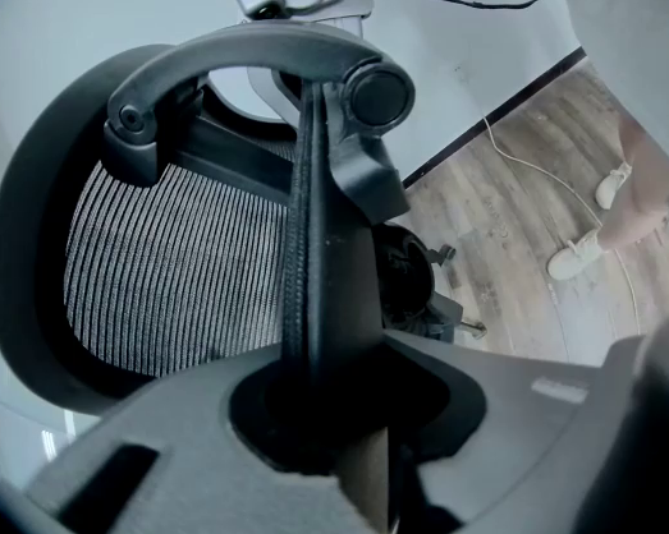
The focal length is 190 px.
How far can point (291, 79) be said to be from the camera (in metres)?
0.12

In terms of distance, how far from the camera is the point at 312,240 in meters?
0.08

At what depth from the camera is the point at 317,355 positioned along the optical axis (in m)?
0.07

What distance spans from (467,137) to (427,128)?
26.7 centimetres

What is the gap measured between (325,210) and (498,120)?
4.296 ft

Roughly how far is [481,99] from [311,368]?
1.23 meters

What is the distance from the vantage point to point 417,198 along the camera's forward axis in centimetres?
114.1

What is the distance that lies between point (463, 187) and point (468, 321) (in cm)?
72.0

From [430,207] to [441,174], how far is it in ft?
0.73

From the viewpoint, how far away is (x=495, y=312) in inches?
28.91

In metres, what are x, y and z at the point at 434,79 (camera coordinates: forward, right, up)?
(0.537, 0.429, 0.791)

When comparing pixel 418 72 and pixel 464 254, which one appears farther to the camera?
pixel 464 254

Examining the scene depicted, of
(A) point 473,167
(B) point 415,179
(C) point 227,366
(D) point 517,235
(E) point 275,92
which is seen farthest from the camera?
(B) point 415,179

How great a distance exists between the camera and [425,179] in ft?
3.59

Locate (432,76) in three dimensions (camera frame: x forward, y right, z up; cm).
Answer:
(52.3, 41.8, 79.7)

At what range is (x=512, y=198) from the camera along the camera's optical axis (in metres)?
0.68

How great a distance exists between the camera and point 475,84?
20.60 inches

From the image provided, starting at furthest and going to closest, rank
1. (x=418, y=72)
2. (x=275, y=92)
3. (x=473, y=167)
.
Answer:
(x=473, y=167) → (x=418, y=72) → (x=275, y=92)

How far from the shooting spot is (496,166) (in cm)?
72.1

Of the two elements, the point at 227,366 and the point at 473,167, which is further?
the point at 473,167

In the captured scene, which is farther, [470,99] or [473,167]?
[473,167]

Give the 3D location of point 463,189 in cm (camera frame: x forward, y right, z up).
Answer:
(88.7, 71.7, 41.3)

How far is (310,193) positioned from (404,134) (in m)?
1.06
